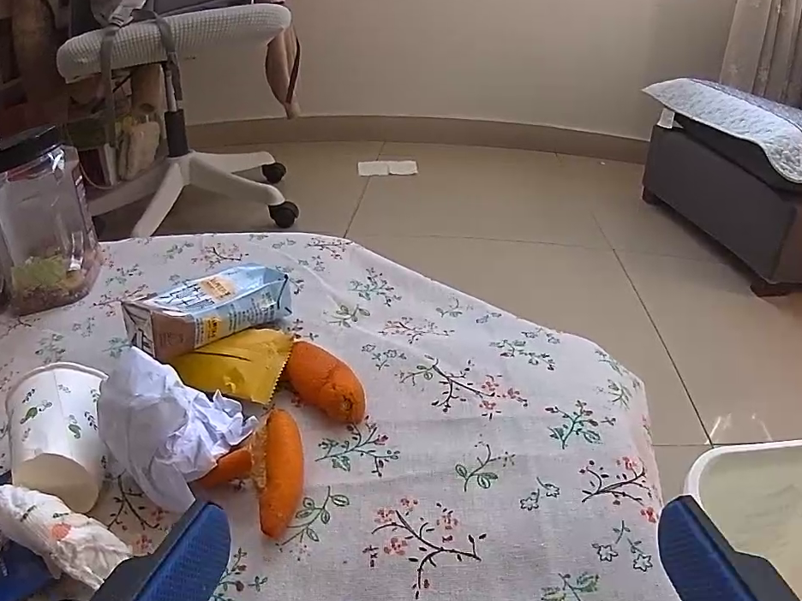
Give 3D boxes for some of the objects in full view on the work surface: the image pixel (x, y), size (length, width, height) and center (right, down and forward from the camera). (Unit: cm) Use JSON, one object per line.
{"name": "orange carrot", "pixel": [277, 446], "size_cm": [7.4, 2.7, 1.8], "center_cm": [-6.5, 8.9, 25.7]}
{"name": "orange carrot", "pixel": [318, 377], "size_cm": [6.9, 3.0, 1.8], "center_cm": [-4.8, 4.9, 31.7]}

